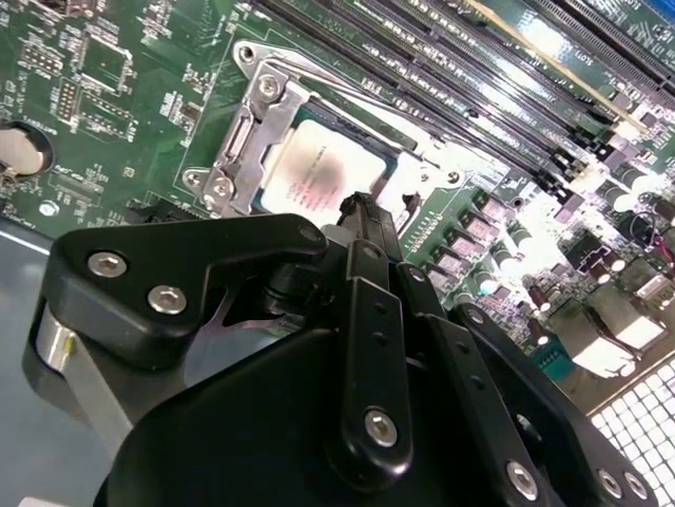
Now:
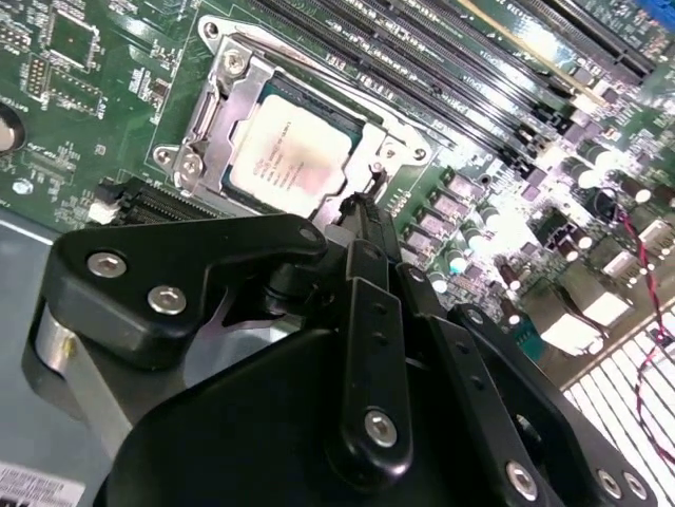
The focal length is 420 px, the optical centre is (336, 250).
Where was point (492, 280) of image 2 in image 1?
[520, 300]
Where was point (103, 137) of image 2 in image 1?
[132, 160]
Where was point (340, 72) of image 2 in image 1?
[375, 96]
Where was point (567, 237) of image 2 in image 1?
[600, 259]
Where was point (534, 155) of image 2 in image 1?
[570, 180]
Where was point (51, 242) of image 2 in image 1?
hidden
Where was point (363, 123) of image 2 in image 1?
[397, 147]
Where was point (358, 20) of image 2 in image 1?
[396, 45]
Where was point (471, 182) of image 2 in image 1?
[505, 205]
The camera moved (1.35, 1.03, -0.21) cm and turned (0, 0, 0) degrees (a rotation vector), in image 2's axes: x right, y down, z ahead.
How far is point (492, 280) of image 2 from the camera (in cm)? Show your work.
In image 1: (520, 300)
Lens distortion: small
With the camera's turn undone = (520, 300) rotated by (0, 0, 0) degrees = (520, 300)
Shift in x = 520 − 492 = 28 px
Pixels from centre = 520 − 336 = 184 px
Depth = (focal length × move right − pixels from centre × move ahead) / shift = (420 × 1.35 − 184 × (-0.21)) / 28 = (567 − (-38.64)) / 28 = 605.64 / 28 = 21.6 cm
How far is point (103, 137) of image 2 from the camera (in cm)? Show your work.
In image 1: (132, 160)
Lens distortion: small
With the camera's turn undone = (132, 160) rotated by (0, 0, 0) degrees = (132, 160)
Shift in x = 132 − 103 = 29 px
Pixels from centre = 132 − 336 = -204 px
Depth = (focal length × move right − pixels from centre × move ahead) / shift = (420 × 1.35 − (-204) × (-0.21)) / 29 = (567 − 42.84) / 29 = 524.16 / 29 = 18.1 cm
